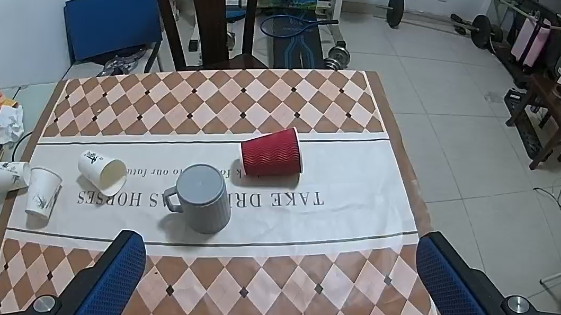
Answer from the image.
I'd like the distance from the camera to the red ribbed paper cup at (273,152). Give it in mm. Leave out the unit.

571

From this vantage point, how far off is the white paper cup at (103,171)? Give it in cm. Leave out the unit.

53.4

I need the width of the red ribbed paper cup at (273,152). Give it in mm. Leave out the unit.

103

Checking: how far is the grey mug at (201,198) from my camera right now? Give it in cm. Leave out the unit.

47.1

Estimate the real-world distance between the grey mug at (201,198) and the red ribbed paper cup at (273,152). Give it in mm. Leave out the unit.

160

